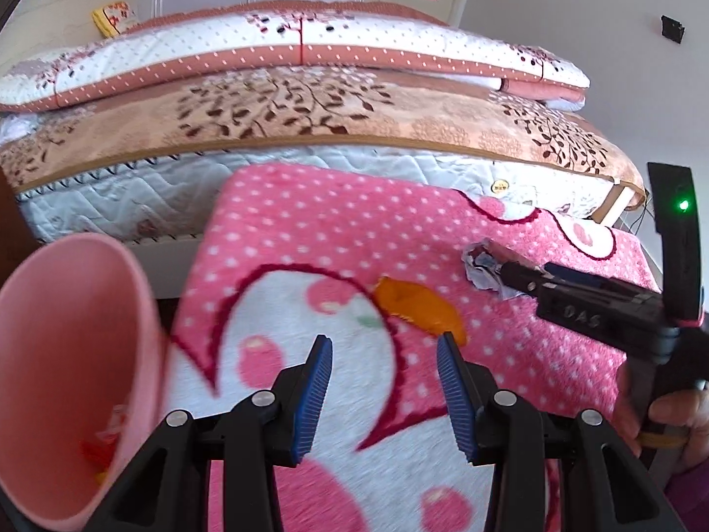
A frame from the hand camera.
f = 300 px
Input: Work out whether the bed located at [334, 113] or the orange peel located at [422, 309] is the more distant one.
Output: bed
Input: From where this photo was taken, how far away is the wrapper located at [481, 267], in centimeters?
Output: 23.0
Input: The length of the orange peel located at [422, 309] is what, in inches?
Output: 2.7
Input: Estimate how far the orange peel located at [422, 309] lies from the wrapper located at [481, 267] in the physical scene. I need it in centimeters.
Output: 6.3
